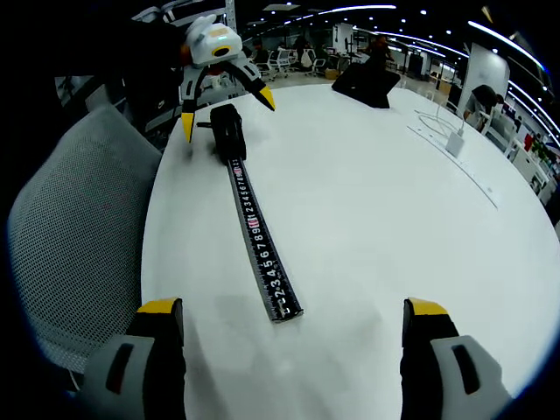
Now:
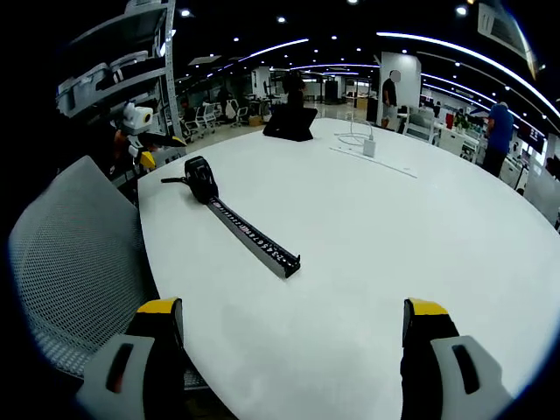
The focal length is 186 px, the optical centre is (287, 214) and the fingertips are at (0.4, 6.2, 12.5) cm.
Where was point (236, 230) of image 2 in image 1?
[242, 208]
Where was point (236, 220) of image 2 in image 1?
[247, 194]
